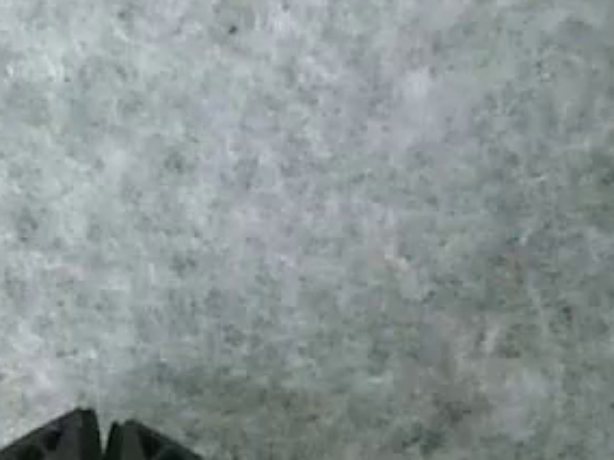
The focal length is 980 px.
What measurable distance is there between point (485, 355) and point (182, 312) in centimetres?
4.4

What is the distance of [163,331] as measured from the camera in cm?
13.8

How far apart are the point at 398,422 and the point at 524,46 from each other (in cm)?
5.9

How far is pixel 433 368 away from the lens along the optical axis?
5.73 inches

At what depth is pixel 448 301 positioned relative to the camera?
0.148 meters

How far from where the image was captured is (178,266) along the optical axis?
139mm

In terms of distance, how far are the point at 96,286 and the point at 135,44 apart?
1.42 inches

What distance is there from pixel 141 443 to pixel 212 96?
0.175 ft

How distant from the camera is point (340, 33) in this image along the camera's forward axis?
0.492 ft

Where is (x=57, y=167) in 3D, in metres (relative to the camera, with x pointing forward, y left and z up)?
(0.138, 0.036, 0.009)

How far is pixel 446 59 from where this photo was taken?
15.3cm

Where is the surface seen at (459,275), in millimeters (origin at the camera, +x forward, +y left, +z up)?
(149, -22, -7)

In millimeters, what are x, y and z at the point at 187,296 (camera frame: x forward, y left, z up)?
(139, 17, -10)

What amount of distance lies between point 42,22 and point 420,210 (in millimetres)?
62

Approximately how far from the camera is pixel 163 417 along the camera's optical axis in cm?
13.6

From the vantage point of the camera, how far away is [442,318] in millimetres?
147

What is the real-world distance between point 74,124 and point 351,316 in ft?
0.160

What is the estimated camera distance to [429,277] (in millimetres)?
147
